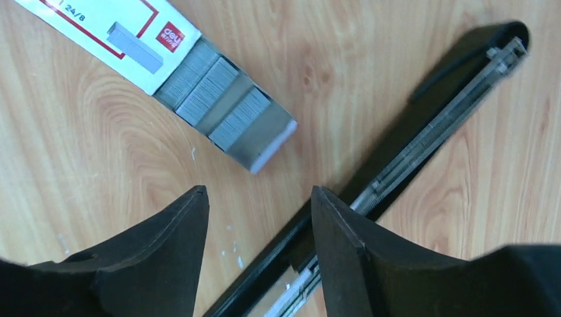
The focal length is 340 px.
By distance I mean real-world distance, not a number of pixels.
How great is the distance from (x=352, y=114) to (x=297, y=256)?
91 mm

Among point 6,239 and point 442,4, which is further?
point 442,4

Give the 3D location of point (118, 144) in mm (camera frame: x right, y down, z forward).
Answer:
(-85, -7, 170)

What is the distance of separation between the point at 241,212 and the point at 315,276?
0.056 m

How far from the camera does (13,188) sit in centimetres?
16.2

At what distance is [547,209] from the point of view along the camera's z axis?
0.916 feet

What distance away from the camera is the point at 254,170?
0.186 m

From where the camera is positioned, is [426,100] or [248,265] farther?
[248,265]

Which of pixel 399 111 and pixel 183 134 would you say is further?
pixel 399 111

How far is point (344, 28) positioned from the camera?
7.23 inches

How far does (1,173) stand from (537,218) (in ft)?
1.207

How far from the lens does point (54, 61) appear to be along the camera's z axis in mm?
149

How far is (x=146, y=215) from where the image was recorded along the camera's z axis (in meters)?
0.186

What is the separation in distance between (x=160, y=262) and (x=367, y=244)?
5.0 centimetres

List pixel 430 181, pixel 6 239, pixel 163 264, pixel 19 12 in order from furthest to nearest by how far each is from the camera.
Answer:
pixel 430 181
pixel 6 239
pixel 19 12
pixel 163 264

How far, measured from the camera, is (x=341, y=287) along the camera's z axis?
9.7 cm

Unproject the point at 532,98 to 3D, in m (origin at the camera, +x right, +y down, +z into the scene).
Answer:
(0.173, -0.041, 0.238)

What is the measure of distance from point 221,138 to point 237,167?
0.079 feet

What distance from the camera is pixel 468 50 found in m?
0.190

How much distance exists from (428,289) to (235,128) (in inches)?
5.47

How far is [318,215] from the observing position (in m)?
0.134

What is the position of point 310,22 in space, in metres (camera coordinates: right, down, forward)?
(0.016, -0.072, 0.177)

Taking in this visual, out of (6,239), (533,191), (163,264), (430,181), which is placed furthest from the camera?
(533,191)
